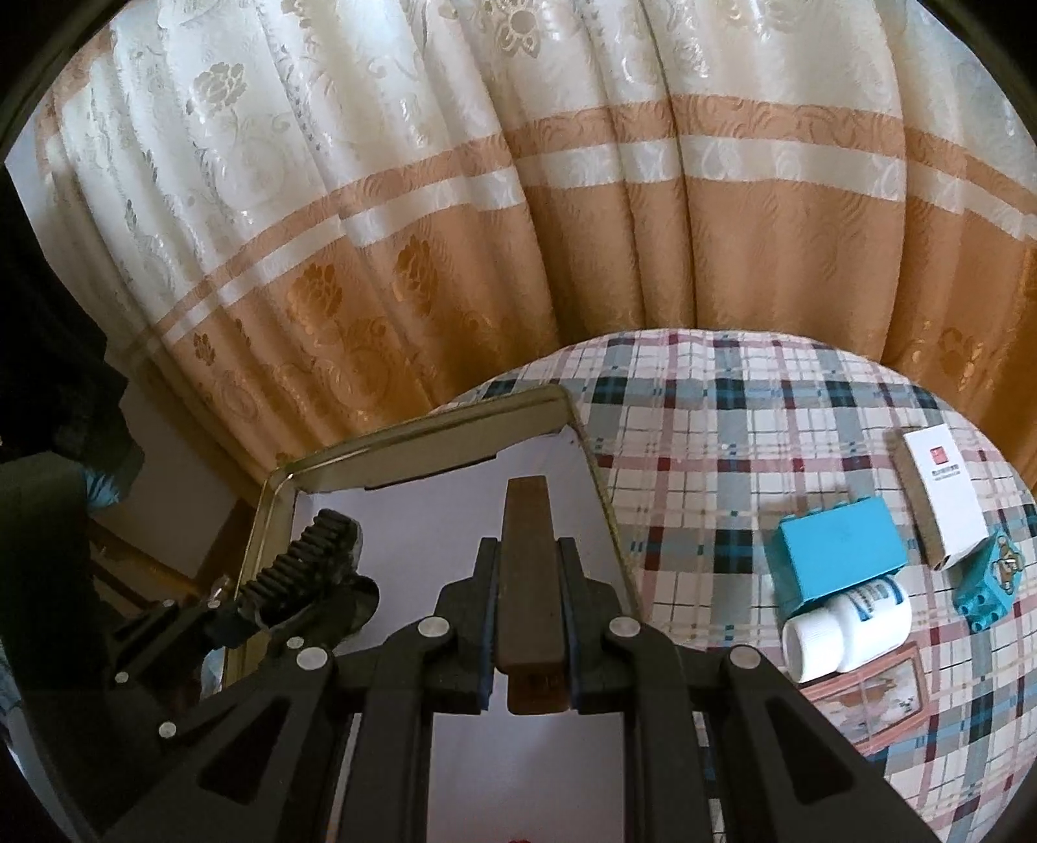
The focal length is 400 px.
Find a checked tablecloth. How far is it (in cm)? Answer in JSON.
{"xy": [713, 422], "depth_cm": 22.5}
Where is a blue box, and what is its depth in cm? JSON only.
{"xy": [837, 548], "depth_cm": 12.7}
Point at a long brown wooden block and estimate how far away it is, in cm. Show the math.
Position in the image: (529, 571)
Edge pixels: (498, 598), (560, 593)
Apparent span = √((560 - 498)² + (598 - 593)²) = 62 px
True span ≈ 1.5 cm
Distance from the camera = focal length · true span / apparent span = 400 · 1.5 / 62 = 9.7 cm
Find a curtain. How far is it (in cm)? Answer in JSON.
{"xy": [519, 195], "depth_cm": 28.4}
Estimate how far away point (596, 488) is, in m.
0.200
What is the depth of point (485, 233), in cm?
32.7
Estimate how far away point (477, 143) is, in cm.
24.6
